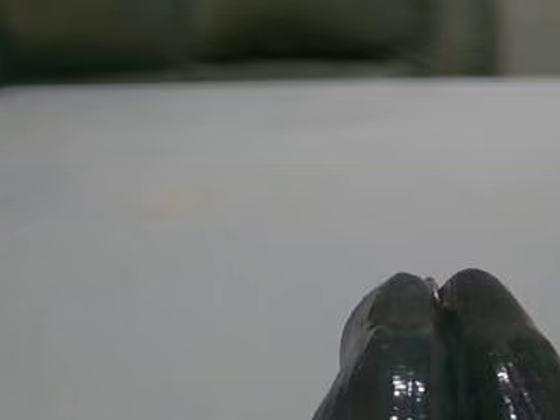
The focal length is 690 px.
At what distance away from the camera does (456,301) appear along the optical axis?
0.086m

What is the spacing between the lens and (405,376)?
6.7 centimetres

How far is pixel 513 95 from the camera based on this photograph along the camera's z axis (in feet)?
2.377

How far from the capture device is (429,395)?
0.215 feet

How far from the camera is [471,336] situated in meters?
0.072

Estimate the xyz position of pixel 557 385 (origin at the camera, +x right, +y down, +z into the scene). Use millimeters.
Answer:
(28, 18, 65)

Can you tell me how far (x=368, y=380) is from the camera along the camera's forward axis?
0.221 feet

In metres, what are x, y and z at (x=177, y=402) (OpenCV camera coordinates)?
(-0.035, 0.067, 0.242)

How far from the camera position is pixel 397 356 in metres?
0.069

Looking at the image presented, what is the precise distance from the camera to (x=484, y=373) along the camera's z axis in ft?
0.219

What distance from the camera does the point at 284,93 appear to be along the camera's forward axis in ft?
2.657

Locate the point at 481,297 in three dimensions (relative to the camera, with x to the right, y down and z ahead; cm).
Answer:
(2.6, 1.1, 8.4)
